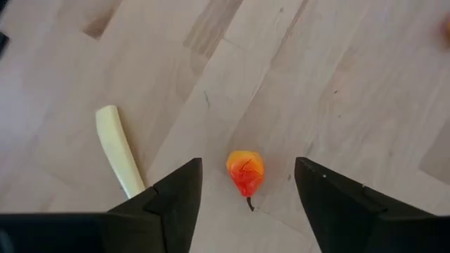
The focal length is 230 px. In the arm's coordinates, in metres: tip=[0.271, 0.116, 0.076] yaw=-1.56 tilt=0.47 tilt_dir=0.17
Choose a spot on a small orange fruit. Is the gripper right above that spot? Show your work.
Small orange fruit: at (245, 172)
Spot straight below the gripper: (247, 162)
Error right in the image ≈ -0.001 m
Error up in the image ≈ -0.007 m
Image right, in the arm's axes = (cos(yaw), sin(yaw)) = (cos(-1.56), sin(-1.56)) = (0.011, -1.000)
Image up, in the arm's axes = (-sin(yaw), cos(yaw)) = (1.000, 0.011)
Move = error right × image right + error up × image up = -0.001 × (0.011, -1.000) + (-0.007) × (1.000, 0.011) = (-0.007, 0.001) m
New position = tip + move = (0.271, 0.116) + (-0.007, 0.001) = (0.264, 0.117) m
Length of the move = √((-0.007)² + 0.001²) = 0.007 m
Lined up (within 0.02 m)? 0.007 < 0.02, so yes
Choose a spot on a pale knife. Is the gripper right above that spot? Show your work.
Pale knife: at (118, 152)
Spot straight below the gripper: (247, 162)
Error right in the image ≈ -0.103 m
Error up in the image ≈ 0.007 m
Image right, in the arm's axes = (cos(yaw), sin(yaw)) = (cos(-1.56), sin(-1.56)) = (0.011, -1.000)
Image up, in the arm's axes = (-sin(yaw), cos(yaw)) = (1.000, 0.011)
Move = error right × image right + error up × image up = -0.103 × (0.011, -1.000) + 0.007 × (1.000, 0.011) = (0.006, 0.103) m
New position = tip + move = (0.271, 0.116) + (0.006, 0.103) = (0.277, 0.219) m
Length of the move = √(0.006² + 0.103²) = 0.103 m
Lined up (within 0.02 m)? 0.103 ≥ 0.02, so no
